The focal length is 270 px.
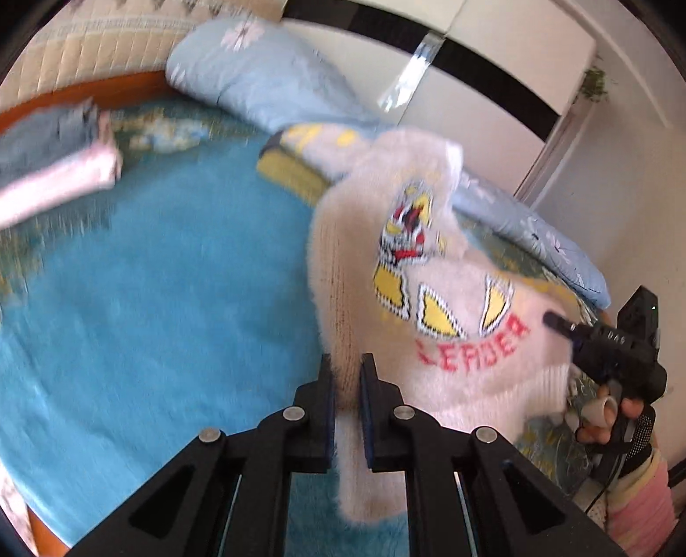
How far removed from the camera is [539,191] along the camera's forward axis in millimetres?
2593

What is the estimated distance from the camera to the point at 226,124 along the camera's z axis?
22.68 inches

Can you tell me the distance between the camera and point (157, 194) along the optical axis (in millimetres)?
274

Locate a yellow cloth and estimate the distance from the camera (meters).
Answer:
(292, 171), 0.392 meters

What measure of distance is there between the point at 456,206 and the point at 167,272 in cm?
66.5

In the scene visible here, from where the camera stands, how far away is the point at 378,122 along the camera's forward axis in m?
0.855

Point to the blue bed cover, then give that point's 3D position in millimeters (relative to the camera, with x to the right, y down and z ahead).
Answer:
[160, 272], at (-159, -8, 198)

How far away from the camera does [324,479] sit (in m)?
0.134

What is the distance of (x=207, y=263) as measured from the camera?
0.750ft

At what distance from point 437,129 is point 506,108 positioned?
0.540 metres

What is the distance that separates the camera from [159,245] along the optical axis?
0.218m

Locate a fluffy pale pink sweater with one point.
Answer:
[432, 272]

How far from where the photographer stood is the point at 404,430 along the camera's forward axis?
0.067 metres

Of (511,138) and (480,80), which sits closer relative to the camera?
(480,80)

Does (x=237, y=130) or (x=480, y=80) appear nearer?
(x=237, y=130)

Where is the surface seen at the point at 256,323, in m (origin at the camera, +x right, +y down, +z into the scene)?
(-0.068, 0.035, 0.204)

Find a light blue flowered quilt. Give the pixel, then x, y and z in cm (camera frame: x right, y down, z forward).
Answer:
(266, 79), at (-21.3, -56.2, 58.4)

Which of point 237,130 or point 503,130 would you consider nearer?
point 237,130

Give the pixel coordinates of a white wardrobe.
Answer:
(498, 44)

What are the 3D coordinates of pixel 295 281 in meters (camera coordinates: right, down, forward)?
(-0.045, 0.003, 0.256)

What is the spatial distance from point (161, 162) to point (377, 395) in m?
0.458

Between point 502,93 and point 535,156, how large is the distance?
0.516 m
